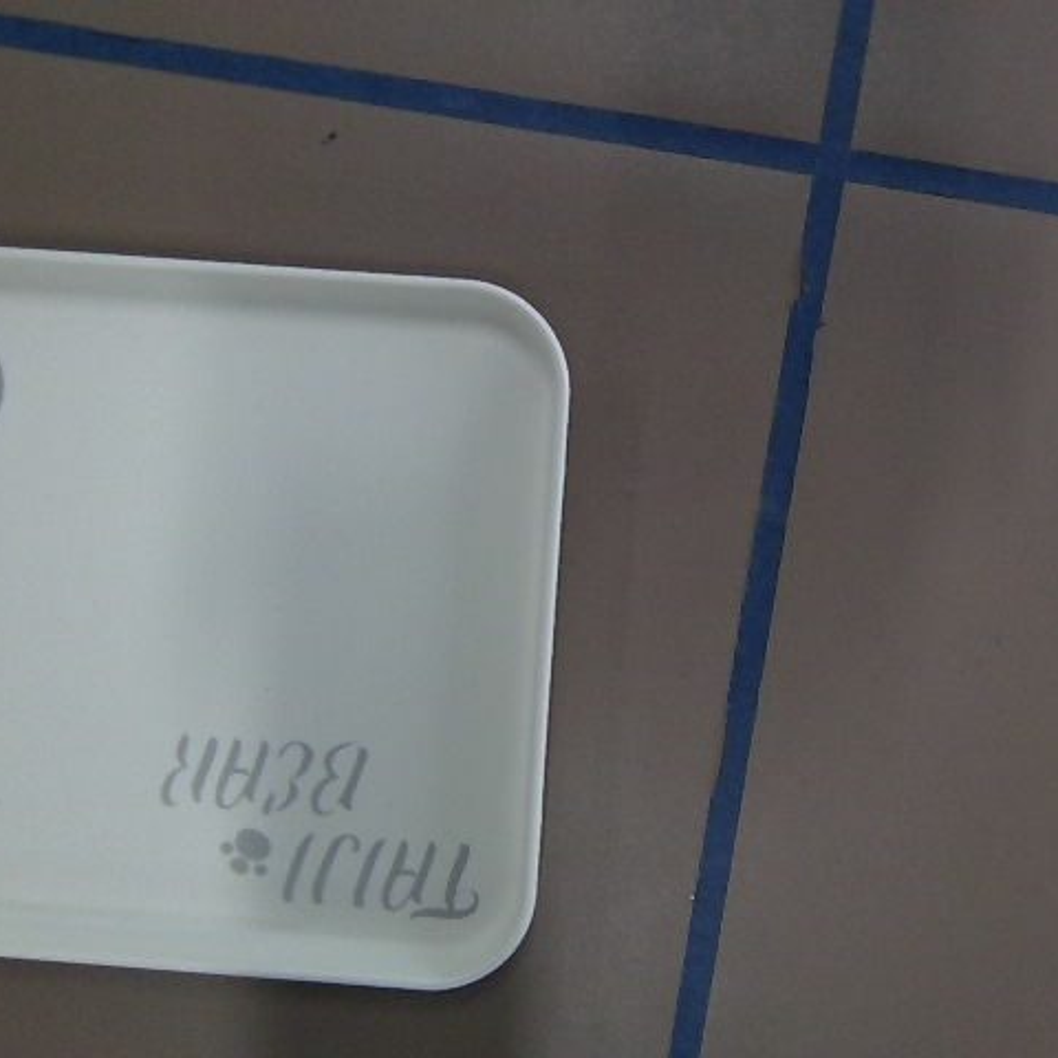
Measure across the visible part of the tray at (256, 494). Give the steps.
True span ≈ 22.7 cm
Edge pixels: (218, 970), (263, 267)
Apparent span = √((263 − 218)² + (970 − 267)²) = 704 px
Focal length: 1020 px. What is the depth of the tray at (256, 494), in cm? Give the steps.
Depth = focal length × true span ÷ apparent span = 1020 × 22.7 ÷ 704 = 32.9 cm
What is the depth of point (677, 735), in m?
0.333
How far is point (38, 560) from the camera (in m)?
0.329
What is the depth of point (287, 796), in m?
0.332
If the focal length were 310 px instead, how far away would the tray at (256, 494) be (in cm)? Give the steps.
Depth = focal length × true span ÷ apparent span = 310 × 22.7 ÷ 704 = 10.0 cm
